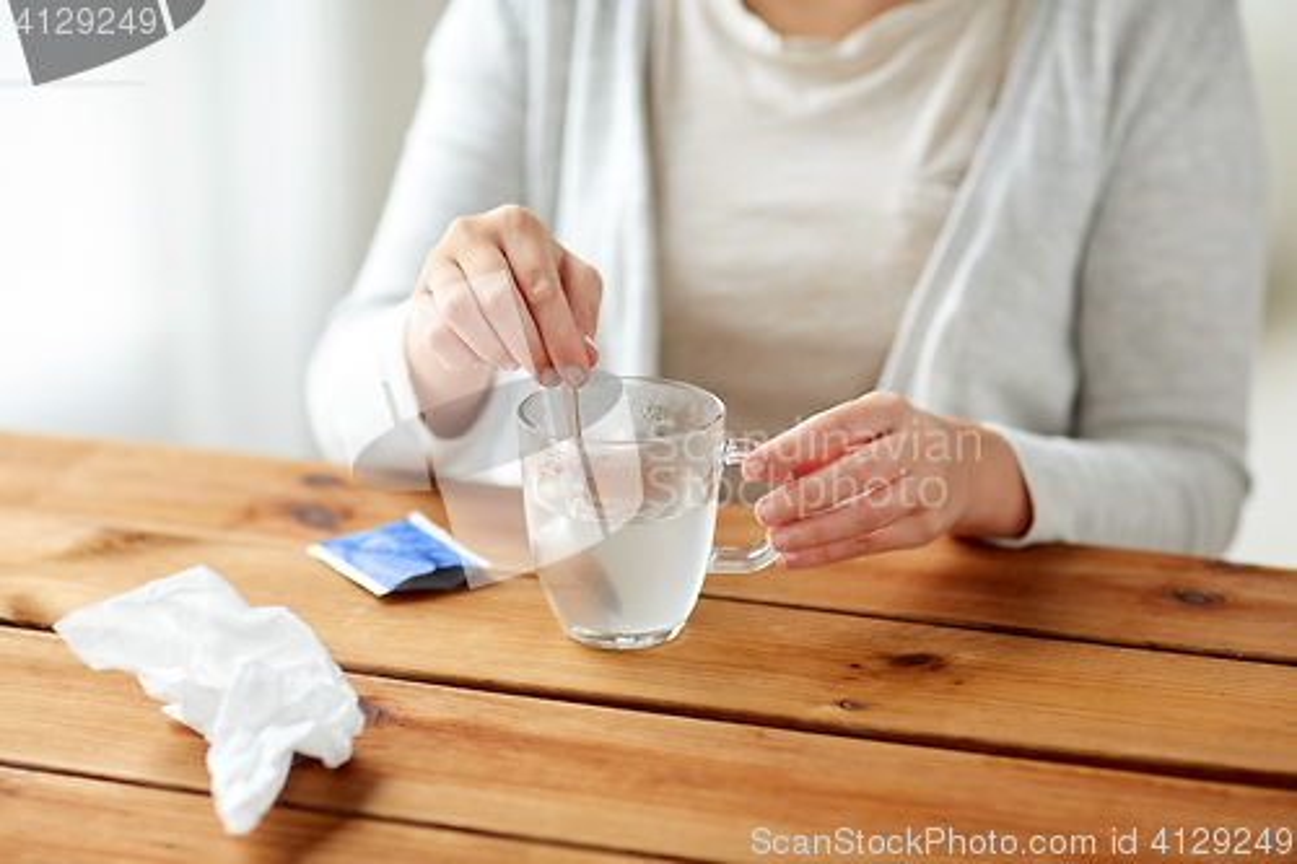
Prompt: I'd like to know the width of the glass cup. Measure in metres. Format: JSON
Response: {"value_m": 0.097}

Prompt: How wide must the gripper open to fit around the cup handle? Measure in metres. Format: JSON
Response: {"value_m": 0.025}

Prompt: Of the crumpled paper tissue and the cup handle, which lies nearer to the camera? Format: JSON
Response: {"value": "crumpled paper tissue"}

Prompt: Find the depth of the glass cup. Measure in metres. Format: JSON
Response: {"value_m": 0.609}

